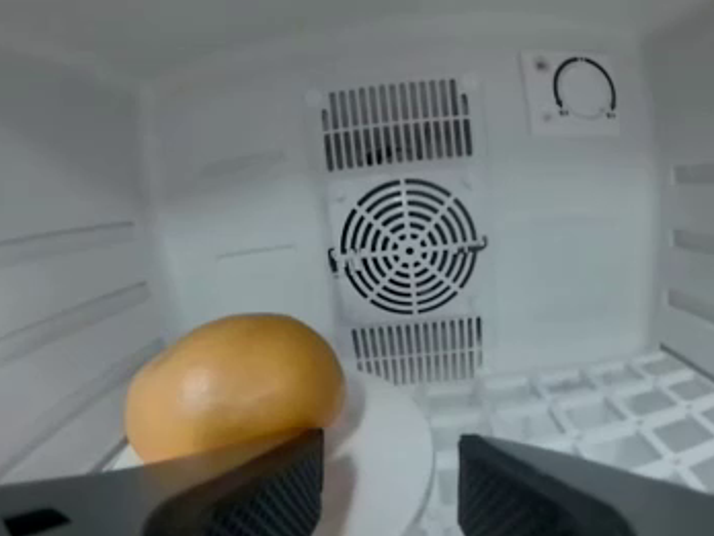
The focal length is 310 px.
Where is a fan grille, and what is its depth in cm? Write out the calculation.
Position in the image: (407, 243)
Endpoints: (350, 211), (468, 282)
Apparent span = sqrt((468 - 350)**2 + (282 - 211)**2) = 138 px
Actual span ~ 8.2 cm
Distance = focal length * actual span / apparent span = 310 * 8.2 / 138 = 18.4 cm
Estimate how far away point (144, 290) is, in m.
0.177
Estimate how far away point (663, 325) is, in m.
0.175
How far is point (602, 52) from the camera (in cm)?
14.7
